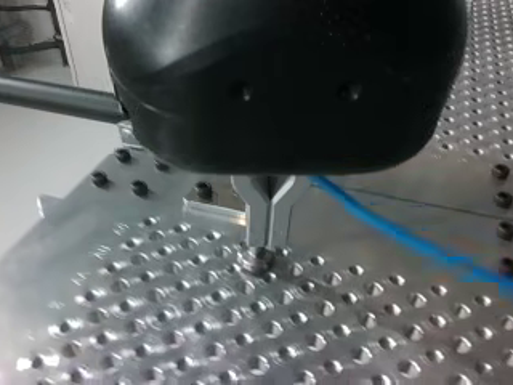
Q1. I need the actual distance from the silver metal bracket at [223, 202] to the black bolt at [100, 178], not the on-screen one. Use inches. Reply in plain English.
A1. The Euclidean distance from the silver metal bracket at [223, 202] to the black bolt at [100, 178] measures 3.3 inches.

